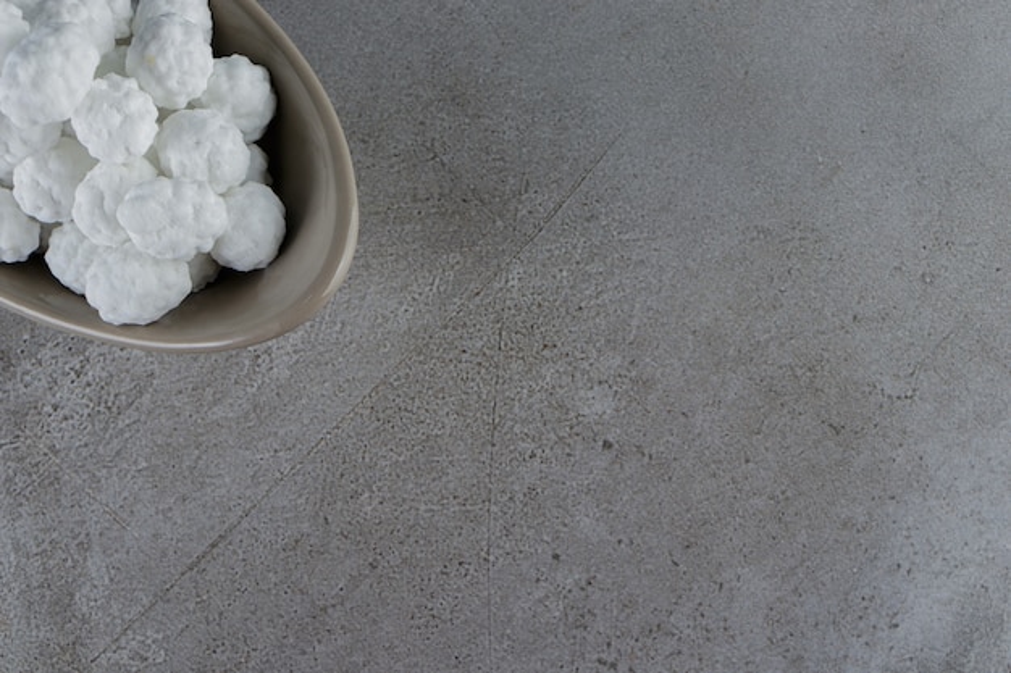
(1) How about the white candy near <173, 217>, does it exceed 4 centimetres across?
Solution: No.
